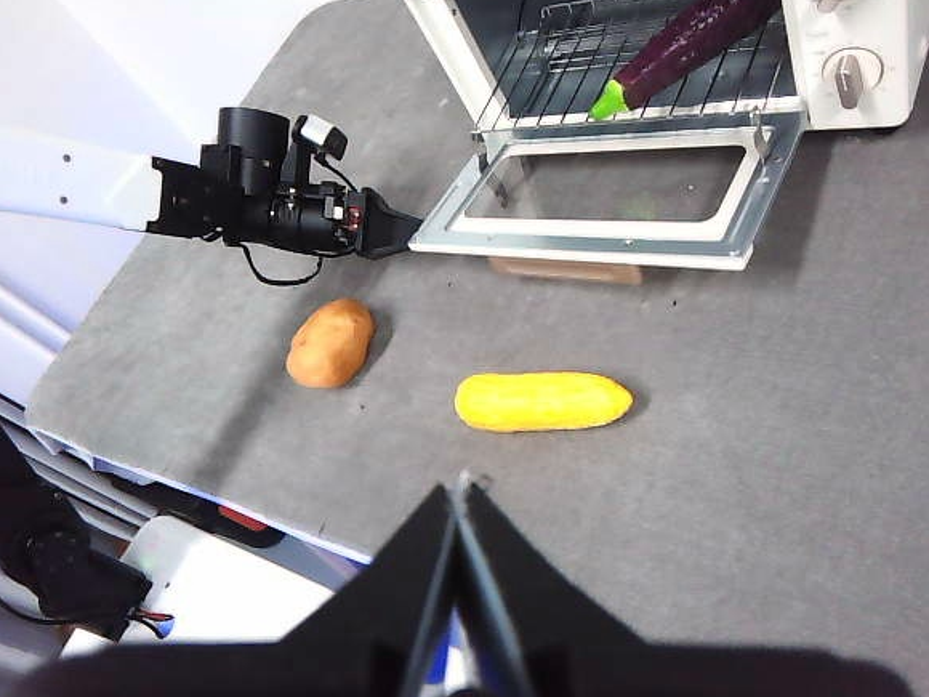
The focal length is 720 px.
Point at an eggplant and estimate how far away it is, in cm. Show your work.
Position in the image: (732, 7)
Edges: (668, 26), (698, 66)
Size in the image = sqrt((698 - 668)^2 + (66 - 26)^2) = 50 px
Actual size: about 3.6 cm
Distance from the camera = focal length * actual size / size in the image = 720 * 3.6 / 50 = 51.8 cm
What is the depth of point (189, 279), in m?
0.882
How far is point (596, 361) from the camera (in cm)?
55.0
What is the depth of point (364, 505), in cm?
57.9
